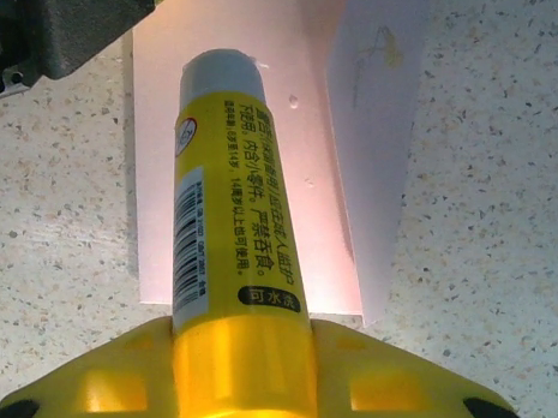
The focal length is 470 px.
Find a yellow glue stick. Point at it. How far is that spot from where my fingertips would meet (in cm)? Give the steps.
Where the fingertips would meet: pixel (248, 348), depth ≈ 9.3 cm
Yellow glue stick: pixel (244, 354), depth ≈ 7.1 cm
Ahead = object depth - fingertip depth = 7.1 - 9.3 = -2.2 cm
Right of the fingertips ≈ -0.1 cm
Down from the fingertips ≈ -0.7 cm
Straight-line distance = √(ahead² + right² + down²) = √((-2.2)² + (-0.1)² + (-0.7)²) = 2.3 cm
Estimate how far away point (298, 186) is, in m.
0.194
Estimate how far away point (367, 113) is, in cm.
18.4
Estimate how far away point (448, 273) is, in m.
0.202
